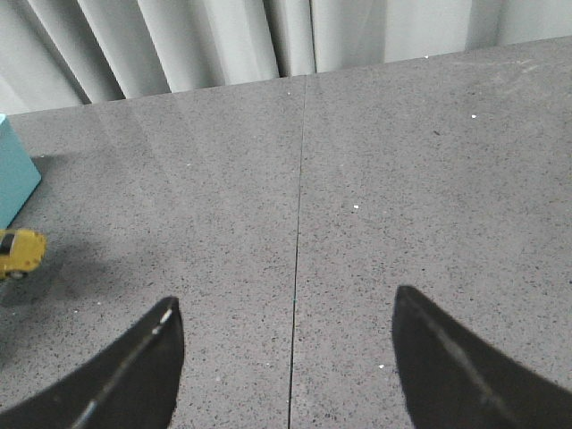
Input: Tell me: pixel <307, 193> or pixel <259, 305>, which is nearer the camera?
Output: pixel <259, 305>
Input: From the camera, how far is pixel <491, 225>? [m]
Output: 0.429
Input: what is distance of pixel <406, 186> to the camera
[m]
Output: 0.486
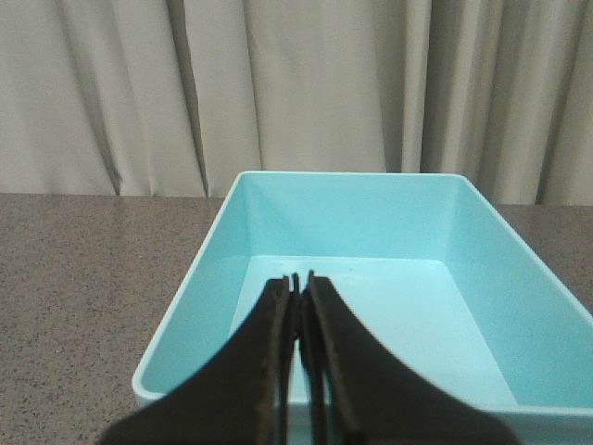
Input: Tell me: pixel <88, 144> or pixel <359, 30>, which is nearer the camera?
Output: pixel <359, 30>
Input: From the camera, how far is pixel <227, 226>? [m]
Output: 0.401
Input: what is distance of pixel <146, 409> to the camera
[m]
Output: 0.062
